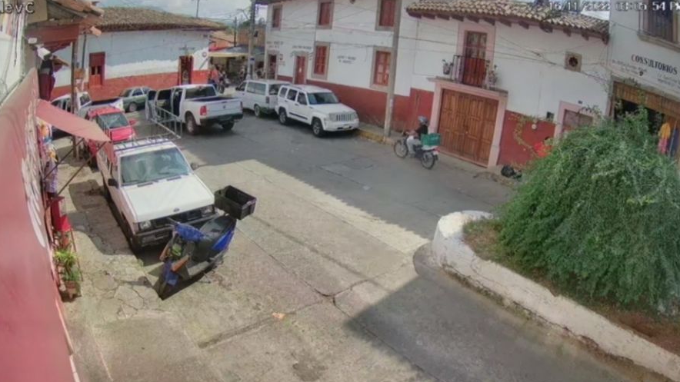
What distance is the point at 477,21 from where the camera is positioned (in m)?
17.1

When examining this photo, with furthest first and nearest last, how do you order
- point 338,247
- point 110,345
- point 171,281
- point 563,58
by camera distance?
point 563,58
point 338,247
point 171,281
point 110,345

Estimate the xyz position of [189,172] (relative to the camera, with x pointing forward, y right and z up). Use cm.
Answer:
(1072, -302, 37)

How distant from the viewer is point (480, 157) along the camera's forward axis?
17.6 m

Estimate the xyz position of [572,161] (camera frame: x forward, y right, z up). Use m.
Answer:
(7.44, 3.19, 0.41)

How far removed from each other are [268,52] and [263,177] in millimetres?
15506

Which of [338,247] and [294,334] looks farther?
[338,247]

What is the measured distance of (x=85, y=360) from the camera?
5.86 m

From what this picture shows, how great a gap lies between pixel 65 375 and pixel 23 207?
38.4 inches

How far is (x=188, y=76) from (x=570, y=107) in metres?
23.4

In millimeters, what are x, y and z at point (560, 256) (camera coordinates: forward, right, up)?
(7230, 2942, -874)

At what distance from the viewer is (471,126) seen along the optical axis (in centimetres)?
1787

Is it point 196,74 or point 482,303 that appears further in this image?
point 196,74

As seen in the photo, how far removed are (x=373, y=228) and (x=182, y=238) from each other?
420 cm

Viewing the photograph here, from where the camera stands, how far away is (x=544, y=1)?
1563cm

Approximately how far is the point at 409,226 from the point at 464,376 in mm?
5086

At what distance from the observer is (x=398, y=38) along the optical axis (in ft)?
63.1

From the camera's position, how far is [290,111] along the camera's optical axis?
21382 mm

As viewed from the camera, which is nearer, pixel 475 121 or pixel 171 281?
pixel 171 281

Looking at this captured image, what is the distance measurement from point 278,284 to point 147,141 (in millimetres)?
4728

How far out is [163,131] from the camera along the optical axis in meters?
20.5

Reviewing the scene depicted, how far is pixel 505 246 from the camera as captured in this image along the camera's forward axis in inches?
327

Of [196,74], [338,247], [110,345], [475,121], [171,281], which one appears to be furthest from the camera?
[196,74]
